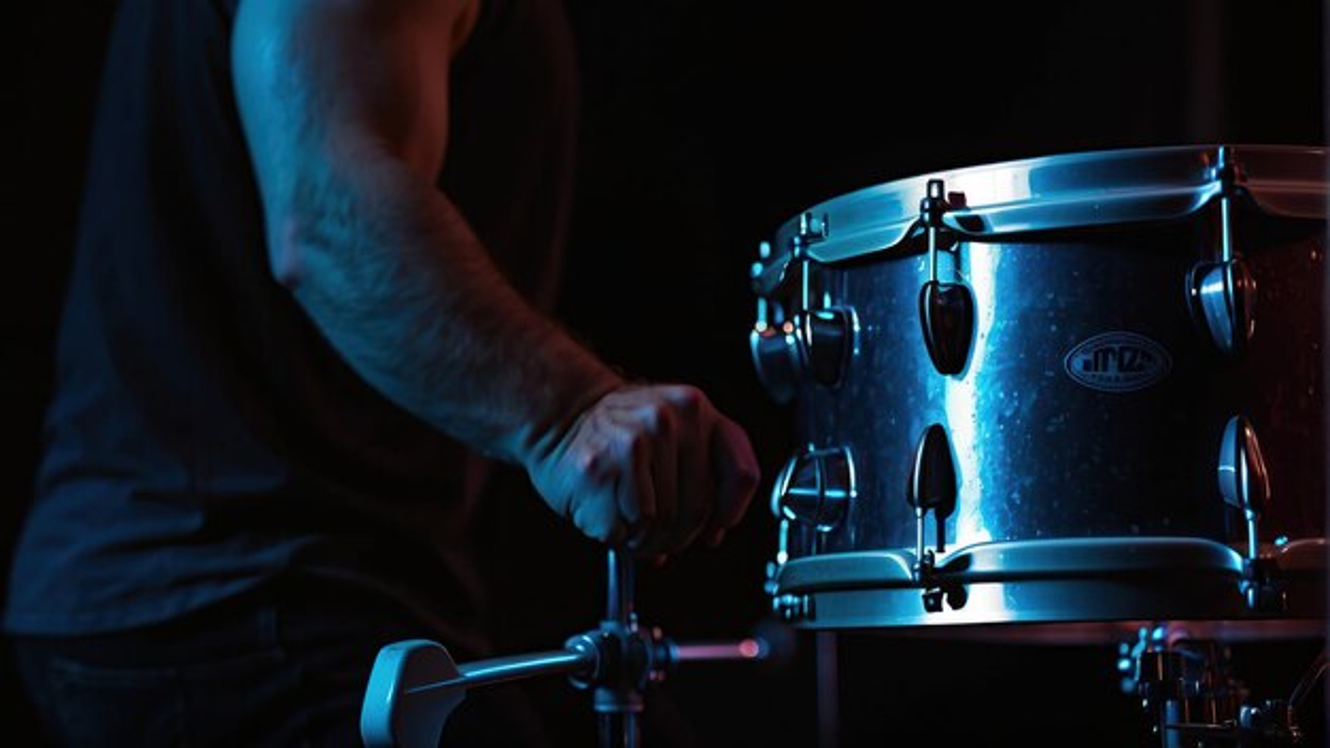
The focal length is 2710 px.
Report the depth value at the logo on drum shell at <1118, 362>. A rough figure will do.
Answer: 111 centimetres.
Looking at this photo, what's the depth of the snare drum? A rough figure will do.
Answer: Roughly 112 centimetres.
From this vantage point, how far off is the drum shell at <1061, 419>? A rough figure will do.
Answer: Somewhere near 112 centimetres.
